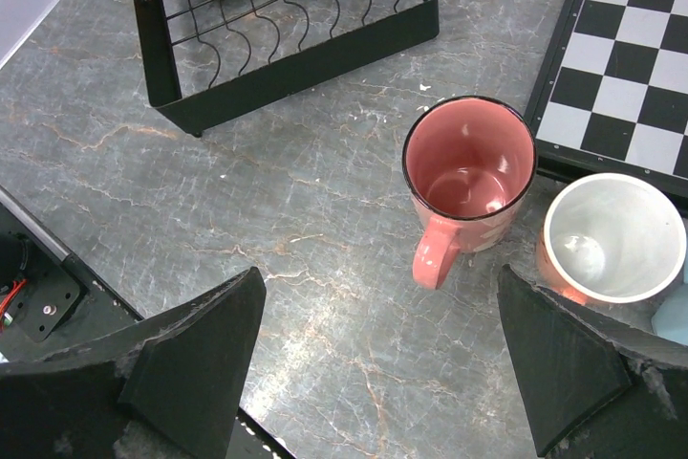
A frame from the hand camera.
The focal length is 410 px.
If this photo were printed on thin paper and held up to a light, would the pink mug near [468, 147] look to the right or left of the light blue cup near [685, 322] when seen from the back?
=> right
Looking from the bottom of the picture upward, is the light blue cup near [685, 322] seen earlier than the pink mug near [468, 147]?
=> yes
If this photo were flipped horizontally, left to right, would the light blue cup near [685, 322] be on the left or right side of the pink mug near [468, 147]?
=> left
